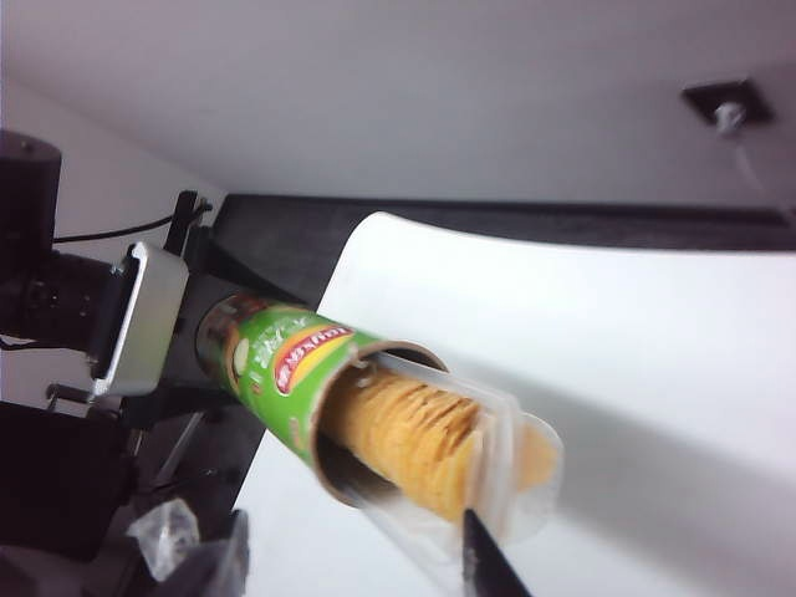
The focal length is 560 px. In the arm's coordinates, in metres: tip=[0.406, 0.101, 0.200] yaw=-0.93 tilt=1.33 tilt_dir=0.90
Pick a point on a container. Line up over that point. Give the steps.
Container: at (503, 479)
Going straight down, the gripper lands: below the image
Offset right in the image ~ -0.031 m
Offset up in the image ~ 0.038 m
Image right, in the arm's axes = (cos(yaw), sin(yaw)) = (cos(-0.93), sin(-0.93)) = (0.598, -0.802)
Image up, in the arm's axes = (-sin(yaw), cos(yaw)) = (0.802, 0.598)
Move = offset right * image right + offset up * image up = -0.031 * (0.598, -0.802) + 0.038 * (0.802, 0.598) = (0.012, 0.048) m
Goal = tip + move = (0.406, 0.101) + (0.012, 0.048) = (0.418, 0.149) m
Length of the move = sqrt(0.012**2 + 0.048**2) = 0.049 m
Lined up to begin with (within 0.02 m)? 0.049 >= 0.02, so no
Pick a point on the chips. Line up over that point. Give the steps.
Chips: at (409, 435)
Going straight down, the gripper lands: below the image
Offset right in the image ~ -0.059 m
Offset up in the image ~ 0.056 m
Image right, in the arm's axes = (cos(yaw), sin(yaw)) = (cos(-0.93), sin(-0.93)) = (0.598, -0.802)
Image up, in the arm's axes = (-sin(yaw), cos(yaw)) = (0.802, 0.598)
Move = offset right * image right + offset up * image up = -0.059 * (0.598, -0.802) + 0.056 * (0.802, 0.598) = (0.010, 0.081) m
Goal = tip + move = (0.406, 0.101) + (0.010, 0.081) = (0.416, 0.182) m
Length of the move = sqrt(0.010**2 + 0.081**2) = 0.082 m
Lined up to begin with (within 0.02 m)? 0.082 >= 0.02, so no
